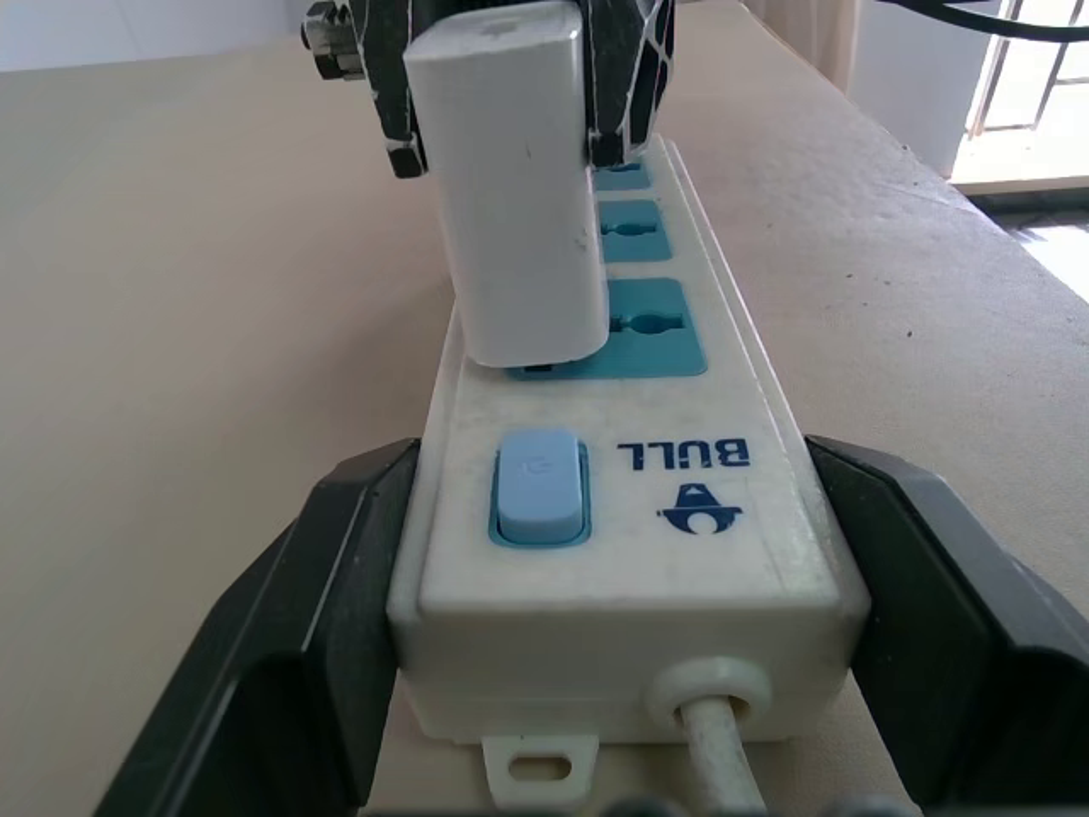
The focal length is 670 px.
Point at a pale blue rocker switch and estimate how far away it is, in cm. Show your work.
Pixel: (540, 487)
Opposite edges: (492, 488), (587, 488)
Apparent span = 587 - 492 = 95 px
Real span ≈ 1.2 cm
Depth = focal length · real span / apparent span = 670 · 1.2 / 95 = 8.5 cm
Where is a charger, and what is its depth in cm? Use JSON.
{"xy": [513, 186], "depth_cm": 8.8}
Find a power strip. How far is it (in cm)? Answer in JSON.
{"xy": [621, 509], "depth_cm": 8.6}
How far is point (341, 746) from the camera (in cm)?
6.7
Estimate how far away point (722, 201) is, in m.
0.243
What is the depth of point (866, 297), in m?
0.185
